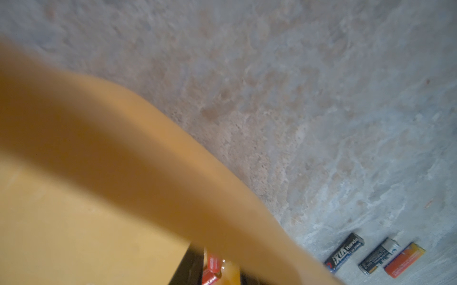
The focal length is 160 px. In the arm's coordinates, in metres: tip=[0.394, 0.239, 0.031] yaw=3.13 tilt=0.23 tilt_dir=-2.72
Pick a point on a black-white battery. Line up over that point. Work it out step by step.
Black-white battery: at (388, 248)
Where the gripper would land: (218, 221)
Error right in the image ~ 0.170 m
Error up in the image ~ -0.059 m
Image right, in the arm's axes = (cos(yaw), sin(yaw)) = (cos(3.13), sin(3.13)) = (-1.000, 0.012)
Image up, in the arm's axes = (-sin(yaw), cos(yaw)) = (-0.012, -1.000)
Move = error right * image right + error up * image up = 0.170 * (-1.000, 0.012) + (-0.059) * (-0.012, -1.000) = (-0.169, 0.061) m
New position = tip + move = (0.394, 0.239) + (-0.169, 0.061) = (0.225, 0.300) m
Length of the move = sqrt((-0.169)**2 + 0.061**2) = 0.180 m
Lined up already (within 0.02 m)? 0.180 >= 0.02, so no
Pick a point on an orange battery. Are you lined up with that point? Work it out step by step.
Orange battery: at (397, 267)
Where the gripper would land: (218, 221)
Error right in the image ~ 0.201 m
Error up in the image ~ -0.095 m
Image right, in the arm's axes = (cos(yaw), sin(yaw)) = (cos(3.13), sin(3.13)) = (-1.000, 0.012)
Image up, in the arm's axes = (-sin(yaw), cos(yaw)) = (-0.012, -1.000)
Move = error right * image right + error up * image up = 0.201 * (-1.000, 0.012) + (-0.095) * (-0.012, -1.000) = (-0.200, 0.097) m
New position = tip + move = (0.394, 0.239) + (-0.200, 0.097) = (0.194, 0.336) m
Length of the move = sqrt((-0.200)**2 + 0.097**2) = 0.222 m
Lined up (within 0.02 m)? 0.222 >= 0.02, so no
